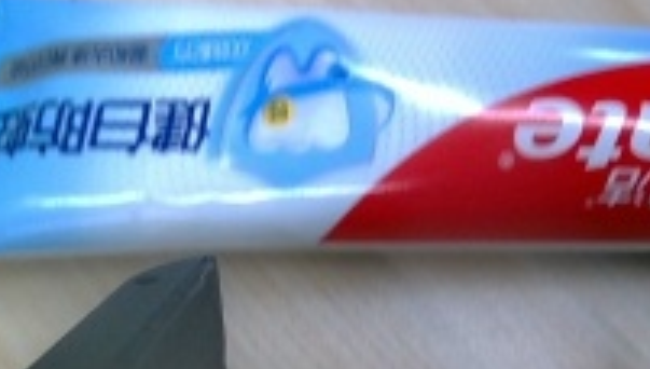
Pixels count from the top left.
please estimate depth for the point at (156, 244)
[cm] 12.8 cm
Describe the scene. A blue, white and red toothpaste tube lies across a light wood-look surface, with its printing upside down. It has Chinese characters and a cartoon tooth on it. A dark gripper finger pokes in from the bottom left.
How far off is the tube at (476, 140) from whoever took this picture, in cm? 11.4 cm
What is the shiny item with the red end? A toothpaste tube
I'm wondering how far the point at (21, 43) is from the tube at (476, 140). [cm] 8.9 cm
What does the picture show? A close-up of a Colgate toothpaste tube lying on a pale surface, with a dark gripper tip near it.
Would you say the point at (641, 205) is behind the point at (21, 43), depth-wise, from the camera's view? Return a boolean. false
